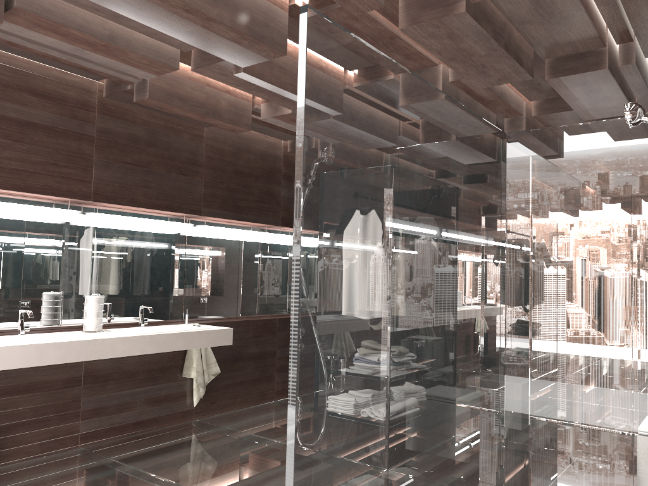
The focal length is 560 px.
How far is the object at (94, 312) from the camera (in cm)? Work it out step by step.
Edges: (94, 293), (92, 331)
Real size ≈ 26.6 cm
Size in pixels = √((94 - 92)² + (331 - 293)²) = 38 px
Distance from the camera = focal length × real size / size in pixels = 560 × 26.6 / 38 = 392.0 cm
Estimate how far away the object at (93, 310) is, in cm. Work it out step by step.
Edges: (94, 293), (92, 332)
Real size ≈ 26.8 cm
Size in pixels = √((94 - 92)² + (332 - 293)²) = 39 px
Distance from the camera = focal length × real size / size in pixels = 560 × 26.8 / 39 = 384.8 cm
